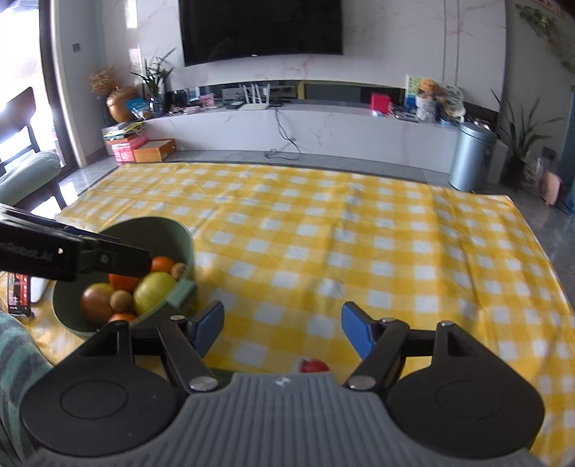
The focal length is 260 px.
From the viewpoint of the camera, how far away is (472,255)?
1.193ft

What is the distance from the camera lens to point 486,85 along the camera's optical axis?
123.7 centimetres

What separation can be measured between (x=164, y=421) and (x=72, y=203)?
803 millimetres

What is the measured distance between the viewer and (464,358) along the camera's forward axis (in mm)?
60

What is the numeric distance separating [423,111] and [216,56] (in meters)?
1.527

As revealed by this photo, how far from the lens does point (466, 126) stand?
1.173m

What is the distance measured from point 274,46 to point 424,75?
1.052 m

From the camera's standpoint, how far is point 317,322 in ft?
0.972

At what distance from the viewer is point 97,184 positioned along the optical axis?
0.669 metres

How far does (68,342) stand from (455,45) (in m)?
2.256

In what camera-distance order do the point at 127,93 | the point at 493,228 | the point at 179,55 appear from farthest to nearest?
the point at 127,93 > the point at 179,55 > the point at 493,228

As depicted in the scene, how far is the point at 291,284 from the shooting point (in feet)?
1.128

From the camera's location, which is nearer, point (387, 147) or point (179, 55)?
point (387, 147)

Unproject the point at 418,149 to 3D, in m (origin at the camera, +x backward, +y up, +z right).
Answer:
(-1.510, 0.600, 0.873)

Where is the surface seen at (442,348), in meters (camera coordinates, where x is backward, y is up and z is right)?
(-0.069, -0.033, 0.050)

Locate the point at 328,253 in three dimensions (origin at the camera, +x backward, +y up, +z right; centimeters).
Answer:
(-38.6, -1.6, 6.6)

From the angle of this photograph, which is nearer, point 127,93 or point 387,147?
point 387,147

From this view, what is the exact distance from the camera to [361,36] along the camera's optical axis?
1351 millimetres

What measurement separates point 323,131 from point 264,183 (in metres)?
1.264

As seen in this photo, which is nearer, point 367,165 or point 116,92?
point 367,165

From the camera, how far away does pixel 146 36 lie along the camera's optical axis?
162.5 cm

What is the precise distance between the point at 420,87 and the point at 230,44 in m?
1.358

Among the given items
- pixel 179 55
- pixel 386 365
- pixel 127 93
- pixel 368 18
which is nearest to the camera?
pixel 386 365
